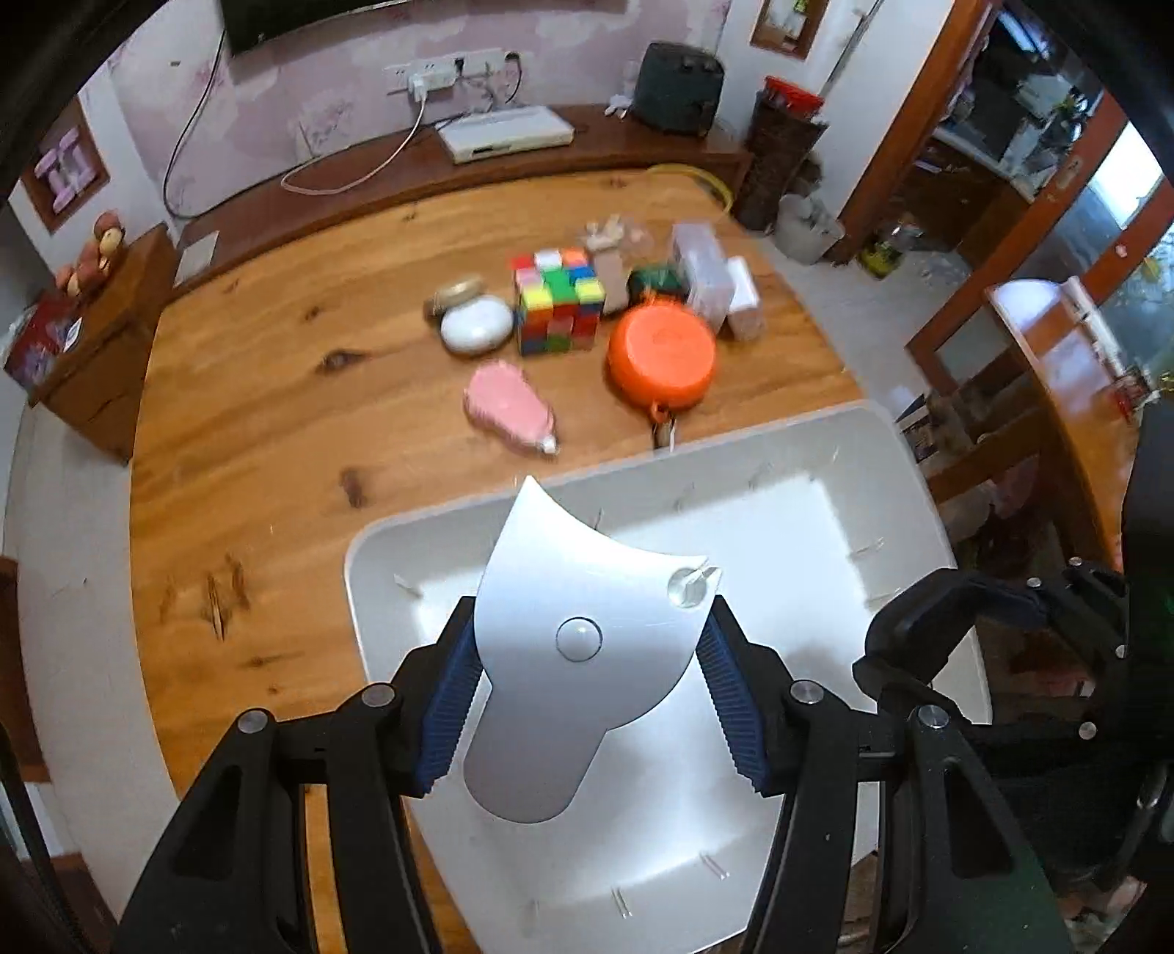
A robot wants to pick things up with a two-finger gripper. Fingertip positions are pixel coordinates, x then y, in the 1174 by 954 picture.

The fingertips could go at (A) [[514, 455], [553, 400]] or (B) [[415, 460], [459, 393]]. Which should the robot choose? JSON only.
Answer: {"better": "A", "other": "finger_hits_object"}

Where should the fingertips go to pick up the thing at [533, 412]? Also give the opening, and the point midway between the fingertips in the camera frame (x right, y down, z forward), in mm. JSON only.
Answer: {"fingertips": [[489, 440], [532, 377]], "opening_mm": 56, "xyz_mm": [-51, -55, 291]}

